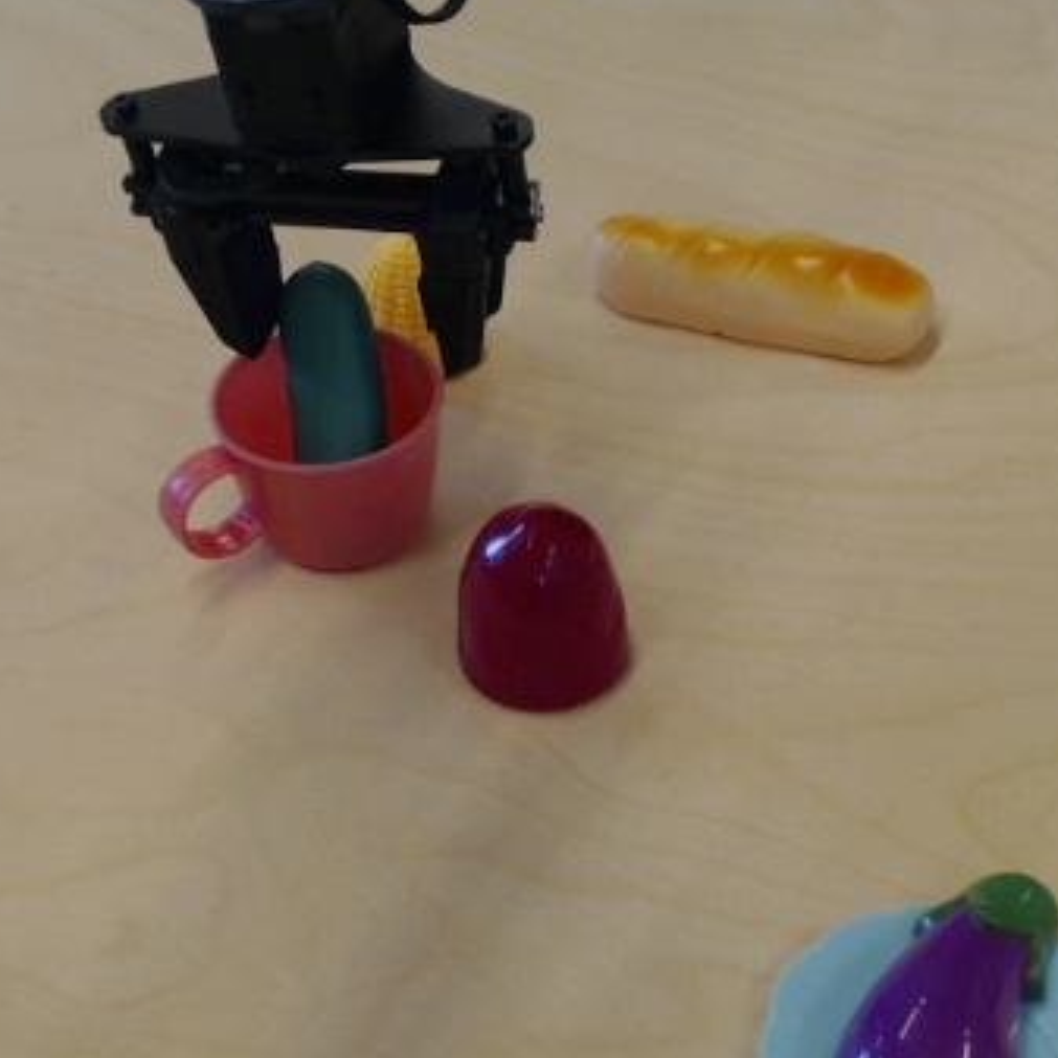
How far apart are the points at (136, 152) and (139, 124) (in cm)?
1.2
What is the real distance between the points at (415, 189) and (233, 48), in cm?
5.6
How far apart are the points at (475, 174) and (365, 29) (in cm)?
3.9
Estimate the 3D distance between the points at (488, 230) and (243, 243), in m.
0.068
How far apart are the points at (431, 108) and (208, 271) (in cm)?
7.0
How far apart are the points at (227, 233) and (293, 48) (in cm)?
6.7
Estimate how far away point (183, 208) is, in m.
0.448
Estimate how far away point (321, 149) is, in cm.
42.7
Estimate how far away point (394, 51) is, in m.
0.441
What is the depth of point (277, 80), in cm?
41.3
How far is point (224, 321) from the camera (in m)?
0.480
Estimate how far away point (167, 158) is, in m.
0.449
